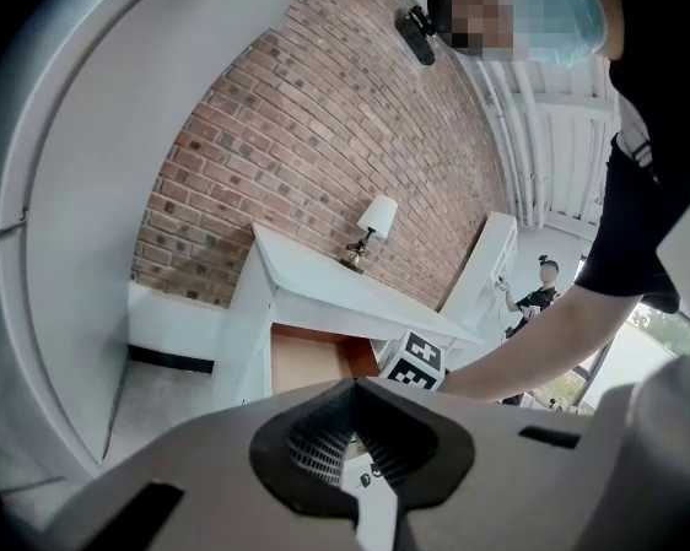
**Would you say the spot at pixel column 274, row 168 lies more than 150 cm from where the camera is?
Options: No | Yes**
No

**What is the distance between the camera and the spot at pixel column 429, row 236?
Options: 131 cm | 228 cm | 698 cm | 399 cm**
131 cm

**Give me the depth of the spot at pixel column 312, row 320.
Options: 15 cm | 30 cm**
30 cm

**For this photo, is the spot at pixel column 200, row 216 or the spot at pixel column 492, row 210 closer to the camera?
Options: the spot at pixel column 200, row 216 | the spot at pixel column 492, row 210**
the spot at pixel column 200, row 216

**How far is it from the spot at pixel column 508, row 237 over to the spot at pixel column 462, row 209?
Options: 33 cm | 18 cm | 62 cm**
62 cm

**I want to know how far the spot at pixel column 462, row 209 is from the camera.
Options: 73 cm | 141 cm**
141 cm

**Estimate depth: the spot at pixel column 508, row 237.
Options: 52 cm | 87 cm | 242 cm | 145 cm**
145 cm

